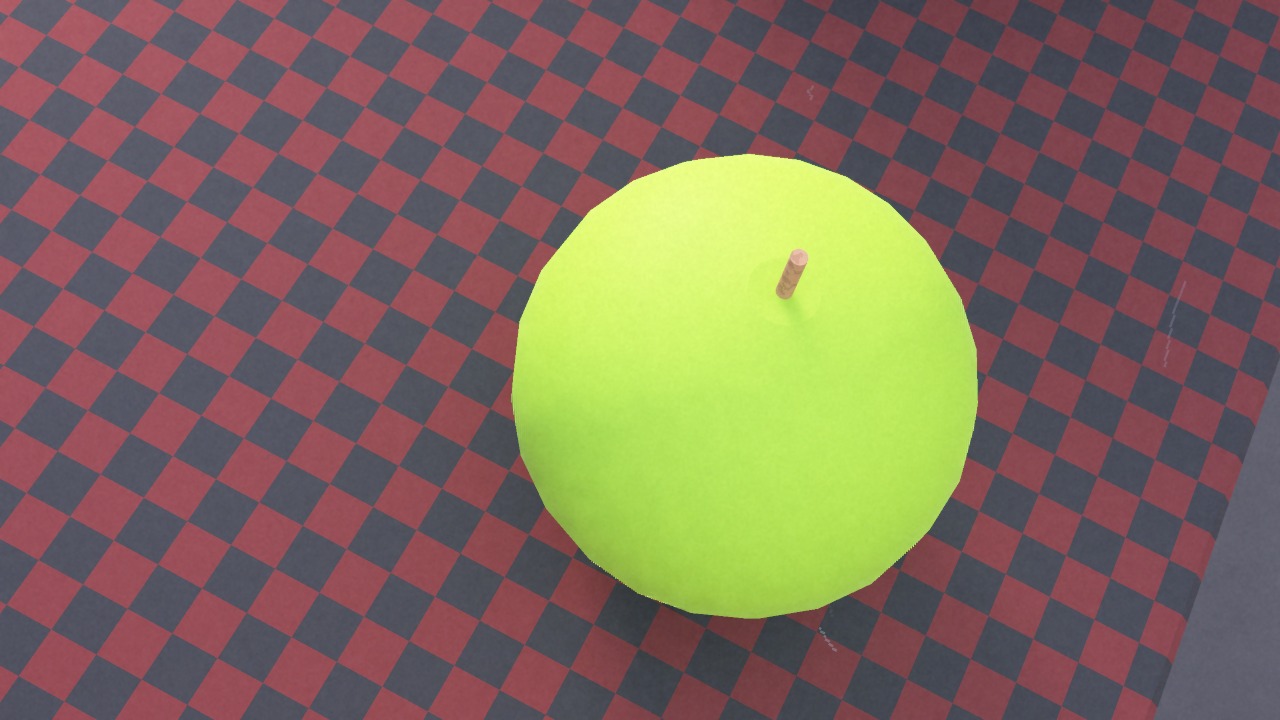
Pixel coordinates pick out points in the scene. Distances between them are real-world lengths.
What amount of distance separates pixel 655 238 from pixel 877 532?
5.3 centimetres

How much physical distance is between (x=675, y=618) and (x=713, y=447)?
6.2cm

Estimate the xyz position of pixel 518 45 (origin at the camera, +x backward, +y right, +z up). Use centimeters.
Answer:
(-30.3, -2.4, 6.3)

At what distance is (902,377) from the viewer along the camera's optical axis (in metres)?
0.21

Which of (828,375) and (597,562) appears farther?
(597,562)

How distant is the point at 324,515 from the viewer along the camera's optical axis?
25.9cm

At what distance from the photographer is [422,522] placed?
26.1 cm

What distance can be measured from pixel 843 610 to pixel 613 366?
7.7 centimetres

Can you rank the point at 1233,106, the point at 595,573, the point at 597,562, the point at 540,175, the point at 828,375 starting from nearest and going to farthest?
the point at 828,375
the point at 597,562
the point at 595,573
the point at 540,175
the point at 1233,106

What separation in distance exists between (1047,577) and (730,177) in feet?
0.33

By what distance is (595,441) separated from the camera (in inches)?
8.41

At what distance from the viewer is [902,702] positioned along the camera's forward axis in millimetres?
257

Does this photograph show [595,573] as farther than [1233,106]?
No

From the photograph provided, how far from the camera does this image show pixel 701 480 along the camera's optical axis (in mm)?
208

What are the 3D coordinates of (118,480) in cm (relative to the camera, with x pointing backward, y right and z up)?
(-25.8, -8.9, -2.0)

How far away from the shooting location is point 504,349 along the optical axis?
0.905 feet

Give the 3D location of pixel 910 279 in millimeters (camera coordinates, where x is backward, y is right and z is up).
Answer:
(-219, 39, 12)

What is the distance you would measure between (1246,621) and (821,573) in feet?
3.11

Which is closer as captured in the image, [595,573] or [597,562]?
[597,562]

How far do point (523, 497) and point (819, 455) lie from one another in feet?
0.24

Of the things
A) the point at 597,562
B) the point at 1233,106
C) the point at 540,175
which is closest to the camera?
the point at 597,562

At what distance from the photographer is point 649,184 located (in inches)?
9.00

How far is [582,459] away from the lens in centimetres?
21.6
